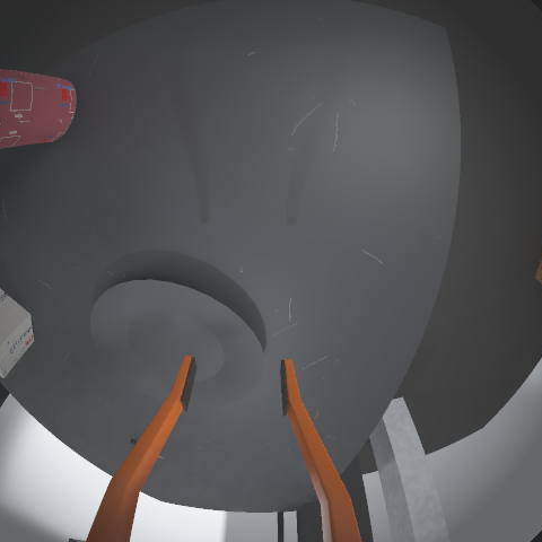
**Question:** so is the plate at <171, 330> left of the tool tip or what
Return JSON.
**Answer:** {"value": true}

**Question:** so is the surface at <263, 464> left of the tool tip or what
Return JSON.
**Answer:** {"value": false}

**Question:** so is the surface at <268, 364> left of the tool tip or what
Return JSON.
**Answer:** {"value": false}

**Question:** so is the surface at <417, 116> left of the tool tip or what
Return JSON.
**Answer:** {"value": false}

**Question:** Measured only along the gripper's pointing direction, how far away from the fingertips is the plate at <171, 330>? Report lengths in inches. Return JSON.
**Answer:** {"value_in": 2.5}

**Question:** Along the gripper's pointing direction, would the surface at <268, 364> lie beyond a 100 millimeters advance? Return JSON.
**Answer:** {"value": false}

